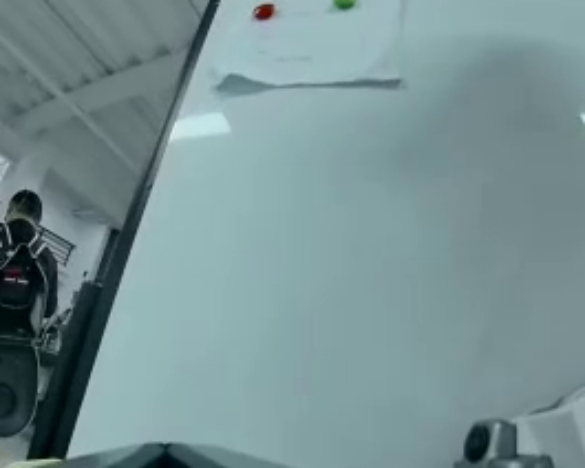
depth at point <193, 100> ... 36.0 cm
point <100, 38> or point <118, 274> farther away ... Point <100, 38>
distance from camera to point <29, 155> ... 228.4 cm
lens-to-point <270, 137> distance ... 30.8 cm
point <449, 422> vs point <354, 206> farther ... Point <354, 206>
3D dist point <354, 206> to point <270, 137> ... 10.3 cm
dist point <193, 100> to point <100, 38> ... 190.3 cm
